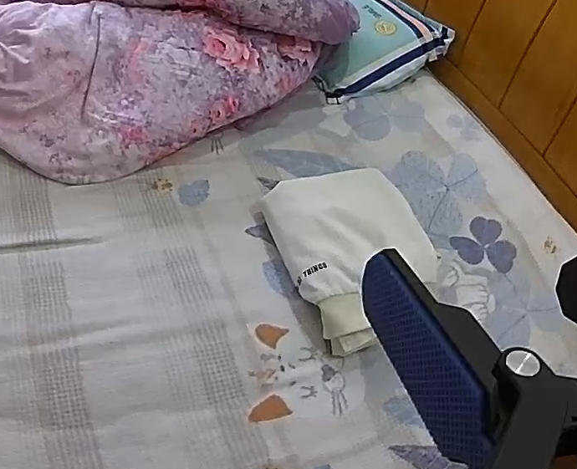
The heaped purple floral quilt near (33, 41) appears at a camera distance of 84 centimetres.
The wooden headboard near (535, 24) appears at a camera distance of 100 centimetres.
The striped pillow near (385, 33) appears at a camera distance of 120 centimetres.
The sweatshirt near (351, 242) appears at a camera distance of 83 centimetres.
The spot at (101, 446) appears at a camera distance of 59 centimetres.
